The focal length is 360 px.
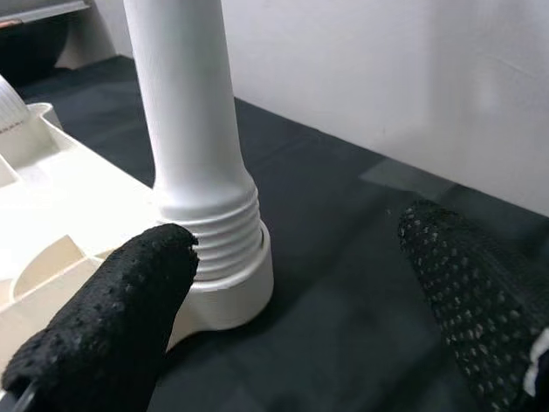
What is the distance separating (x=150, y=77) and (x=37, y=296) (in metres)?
0.112

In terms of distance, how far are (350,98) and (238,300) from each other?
0.795ft

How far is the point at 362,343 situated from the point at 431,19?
0.236 m

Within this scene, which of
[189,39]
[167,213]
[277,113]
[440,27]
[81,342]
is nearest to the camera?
[81,342]

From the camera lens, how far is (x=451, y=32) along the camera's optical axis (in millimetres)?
258

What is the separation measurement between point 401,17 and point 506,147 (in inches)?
5.08

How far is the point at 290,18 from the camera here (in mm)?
355

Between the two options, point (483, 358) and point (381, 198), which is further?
point (381, 198)

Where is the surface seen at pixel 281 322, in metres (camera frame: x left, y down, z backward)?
(-0.004, 0.064, -0.195)

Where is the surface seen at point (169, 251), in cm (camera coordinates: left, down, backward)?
(2.5, 1.1, -8.4)

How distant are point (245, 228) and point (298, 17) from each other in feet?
0.878

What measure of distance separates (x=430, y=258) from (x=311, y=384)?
114mm

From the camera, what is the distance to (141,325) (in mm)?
68

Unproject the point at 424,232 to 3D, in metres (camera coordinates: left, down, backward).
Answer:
(-0.037, 0.006, -0.086)

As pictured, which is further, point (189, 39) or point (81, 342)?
point (189, 39)

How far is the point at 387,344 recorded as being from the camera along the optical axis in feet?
0.596

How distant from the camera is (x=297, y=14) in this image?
34.7 centimetres

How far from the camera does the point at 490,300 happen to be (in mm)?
65

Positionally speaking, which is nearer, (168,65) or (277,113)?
(168,65)

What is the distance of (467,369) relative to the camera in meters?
0.072

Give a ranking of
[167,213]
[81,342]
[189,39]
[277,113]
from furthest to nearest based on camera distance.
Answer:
[277,113]
[167,213]
[189,39]
[81,342]

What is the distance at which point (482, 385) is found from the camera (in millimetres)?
68

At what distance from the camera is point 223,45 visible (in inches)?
5.51
